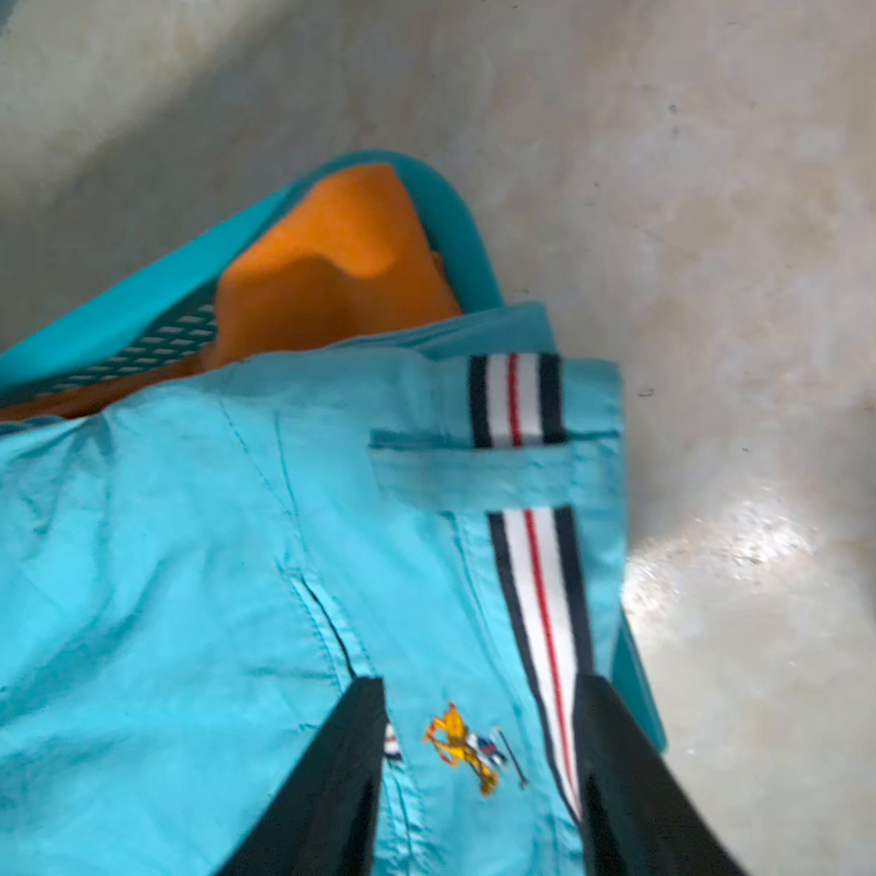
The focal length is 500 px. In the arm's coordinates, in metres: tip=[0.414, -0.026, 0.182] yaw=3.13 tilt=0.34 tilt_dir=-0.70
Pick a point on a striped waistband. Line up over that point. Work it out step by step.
Striped waistband: at (539, 588)
Going straight down, the gripper lands at: (486, 615)
Error right in the image ≈ 0.012 m
Error up in the image ≈ 0.010 m
Image right, in the arm's axes = (cos(yaw), sin(yaw)) = (cos(3.13), sin(3.13)) = (-1.000, 0.012)
Image up, in the arm's axes = (-sin(yaw), cos(yaw)) = (-0.012, -1.000)
Move = error right * image right + error up * image up = 0.012 * (-1.000, 0.012) + 0.010 * (-0.012, -1.000) = (-0.012, -0.010) m
Target = tip + move = (0.414, -0.026) + (-0.012, -0.010) = (0.402, -0.036) m
Length of the move = sqrt((-0.012)^2 + (-0.010)^2) = 0.016 m
Already lined up (within 0.02 m)? 0.016 < 0.02, so yes
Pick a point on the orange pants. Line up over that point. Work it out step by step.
Orange pants: at (339, 270)
Going straight down, the gripper lands at: (486, 615)
Error right in the image ≈ -0.050 m
Error up in the image ≈ 0.076 m
Image right, in the arm's axes = (cos(yaw), sin(yaw)) = (cos(3.13), sin(3.13)) = (-1.000, 0.012)
Image up, in the arm's axes = (-sin(yaw), cos(yaw)) = (-0.012, -1.000)
Move = error right * image right + error up * image up = -0.050 * (-1.000, 0.012) + 0.076 * (-0.012, -1.000) = (0.049, -0.077) m
Target = tip + move = (0.414, -0.026) + (0.049, -0.077) = (0.463, -0.103) m
Length of the move = sqrt(0.049^2 + (-0.077)^2) = 0.091 m
Already lined up (within 0.02 m)? 0.091 >= 0.02, so no
